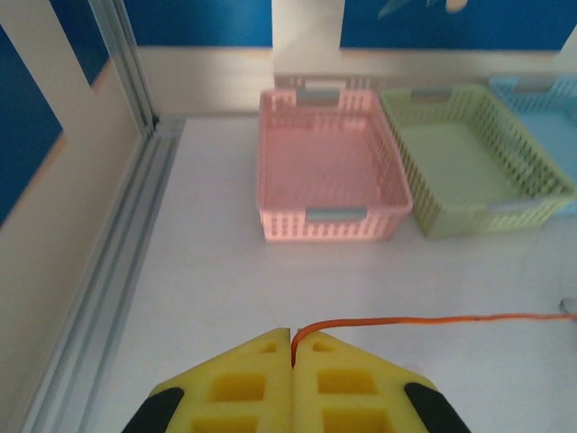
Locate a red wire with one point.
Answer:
[433, 319]

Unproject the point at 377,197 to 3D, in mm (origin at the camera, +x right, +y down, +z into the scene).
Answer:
(145, -31, 582)

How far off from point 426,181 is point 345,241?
14.4 centimetres

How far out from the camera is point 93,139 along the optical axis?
0.564 m

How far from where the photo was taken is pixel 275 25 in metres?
0.624

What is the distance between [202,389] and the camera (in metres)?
0.064

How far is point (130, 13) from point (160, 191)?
311mm

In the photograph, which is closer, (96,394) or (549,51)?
(96,394)

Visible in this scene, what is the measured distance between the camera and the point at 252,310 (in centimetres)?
46.0

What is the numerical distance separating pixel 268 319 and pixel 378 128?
37.5 cm

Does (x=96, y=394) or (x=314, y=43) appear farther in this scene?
(x=314, y=43)

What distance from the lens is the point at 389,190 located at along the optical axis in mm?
551

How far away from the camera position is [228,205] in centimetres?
57.5

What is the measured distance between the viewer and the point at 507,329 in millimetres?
445

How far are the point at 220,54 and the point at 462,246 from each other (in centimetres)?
53.9

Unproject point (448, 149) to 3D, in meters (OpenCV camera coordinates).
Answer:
(0.299, -0.125, 0.663)

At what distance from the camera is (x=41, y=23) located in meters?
0.445

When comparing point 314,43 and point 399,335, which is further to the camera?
point 314,43
